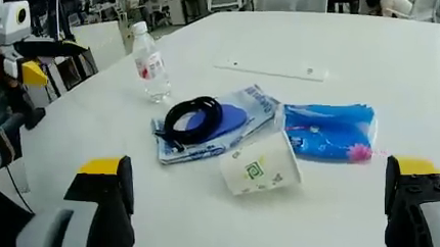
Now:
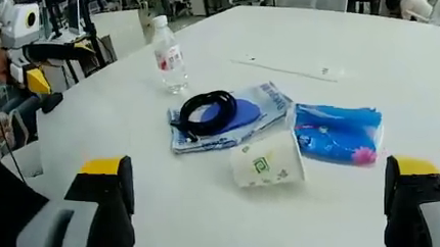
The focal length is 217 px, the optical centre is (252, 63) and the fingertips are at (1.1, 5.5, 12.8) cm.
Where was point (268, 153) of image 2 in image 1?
[260, 157]
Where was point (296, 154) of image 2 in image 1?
[290, 157]
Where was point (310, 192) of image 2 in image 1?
[306, 194]
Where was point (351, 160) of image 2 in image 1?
[346, 158]
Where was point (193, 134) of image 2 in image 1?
[179, 143]
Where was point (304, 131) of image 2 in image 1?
[294, 132]
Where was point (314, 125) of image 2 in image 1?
[305, 125]
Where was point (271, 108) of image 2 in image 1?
[258, 112]
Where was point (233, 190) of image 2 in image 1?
[227, 198]
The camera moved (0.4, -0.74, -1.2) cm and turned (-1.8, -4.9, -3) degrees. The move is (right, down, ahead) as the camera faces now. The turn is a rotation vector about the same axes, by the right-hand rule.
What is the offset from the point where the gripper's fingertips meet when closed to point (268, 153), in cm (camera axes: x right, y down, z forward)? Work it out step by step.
Match in image 1: (260, 157)
Lens distortion: small
Without the rotation = (260, 157) rotated by (1.8, 4.9, 3) degrees = (274, 150)
Shift in x = 274 − 268 = 6 px, too small to triangulate
Depth ≈ 23.9 cm
Right of the camera ≈ 1.8 cm
Down from the camera ≈ 10.5 cm
From the fingertips = (right, down, depth) − fingertips = (1.8, 10.5, 23.9) − (1.1, 5.5, 12.8) = (0.7, 5.0, 11.1) cm
Between the fingers? no
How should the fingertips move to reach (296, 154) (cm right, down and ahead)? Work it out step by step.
Match in image 1: (290, 157)
Lens distortion: small
Without the rotation = (290, 157) rotated by (1.8, 4.9, 3) degrees = (304, 153)
Shift in x = 304 − 296 = 8 px, too small to triangulate
Depth ≈ 22.9 cm
Right of the camera ≈ 4.9 cm
Down from the camera ≈ 10.4 cm
From the fingertips = (right, down, depth) − fingertips = (4.9, 10.4, 22.9) − (1.1, 5.5, 12.8) = (3.8, 4.9, 10.1) cm
Between the fingers? no
